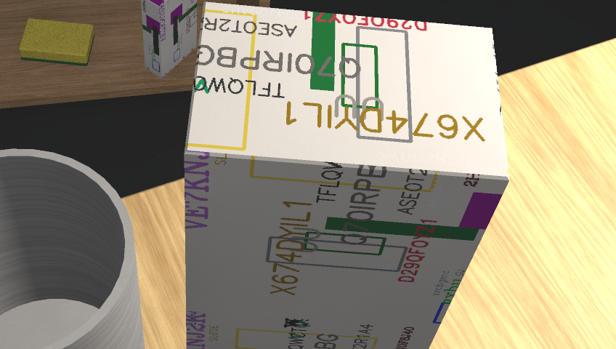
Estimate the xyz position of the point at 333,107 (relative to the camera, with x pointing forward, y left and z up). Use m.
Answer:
(0.288, -0.008, 0.020)

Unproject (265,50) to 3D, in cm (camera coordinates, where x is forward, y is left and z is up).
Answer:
(29.8, 1.3, 3.9)

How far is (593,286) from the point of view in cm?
44.8

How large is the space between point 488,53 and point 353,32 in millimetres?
44

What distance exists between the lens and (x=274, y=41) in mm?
301

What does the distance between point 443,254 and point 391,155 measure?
2.04 inches

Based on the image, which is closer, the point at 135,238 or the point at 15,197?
the point at 15,197

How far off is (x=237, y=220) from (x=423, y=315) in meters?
0.090

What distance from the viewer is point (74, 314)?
1.343 ft

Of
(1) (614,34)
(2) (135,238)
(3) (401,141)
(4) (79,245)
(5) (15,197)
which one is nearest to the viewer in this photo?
(3) (401,141)

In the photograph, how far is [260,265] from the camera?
1.065 ft

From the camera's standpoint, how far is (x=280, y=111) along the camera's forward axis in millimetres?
285

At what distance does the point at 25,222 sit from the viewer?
0.361 metres

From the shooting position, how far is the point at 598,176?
486mm

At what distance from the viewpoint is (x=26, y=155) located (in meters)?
0.327

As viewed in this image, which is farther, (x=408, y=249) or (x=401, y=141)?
(x=408, y=249)

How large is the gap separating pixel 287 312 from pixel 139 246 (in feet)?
0.363
